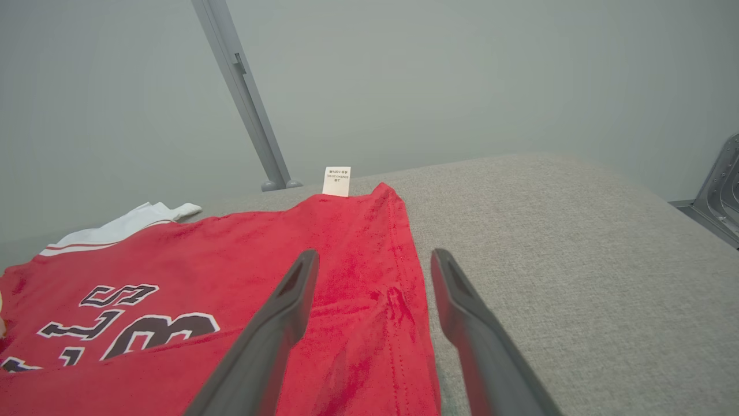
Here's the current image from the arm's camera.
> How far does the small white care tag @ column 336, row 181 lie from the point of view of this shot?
281 mm.
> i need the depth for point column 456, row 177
321 mm.
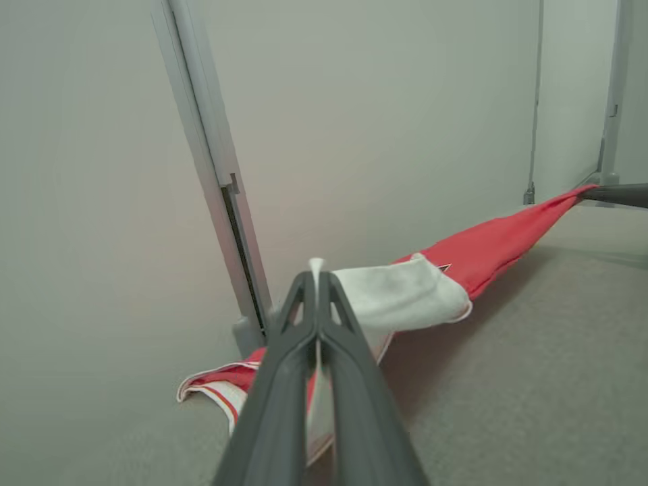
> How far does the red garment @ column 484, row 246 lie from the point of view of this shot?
374 mm.
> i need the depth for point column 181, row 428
257 mm.
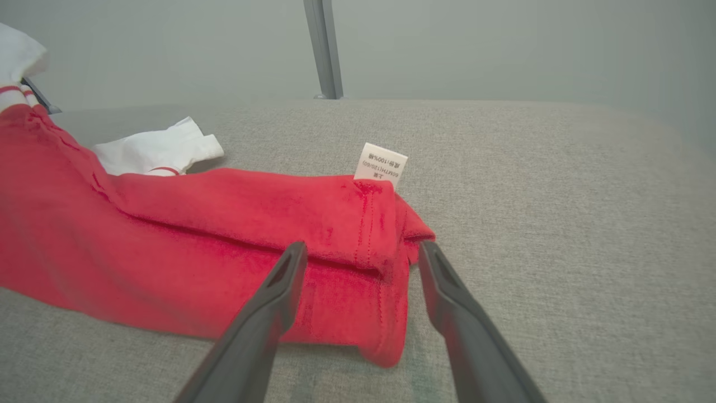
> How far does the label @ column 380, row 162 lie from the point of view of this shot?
156 mm.
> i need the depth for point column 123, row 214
160 mm.
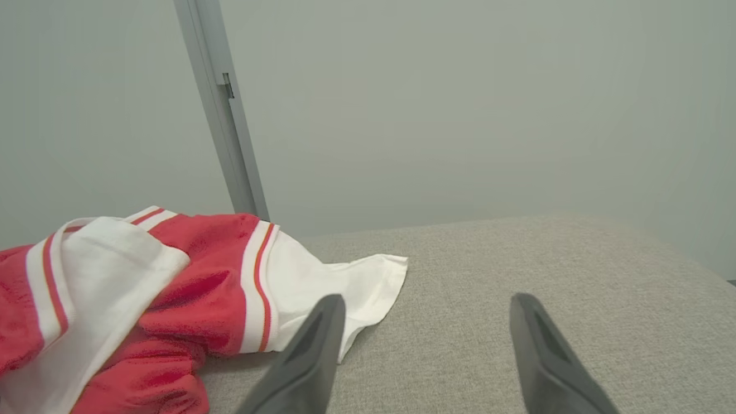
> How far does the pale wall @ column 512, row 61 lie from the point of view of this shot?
621 mm.
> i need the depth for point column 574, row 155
663 mm.
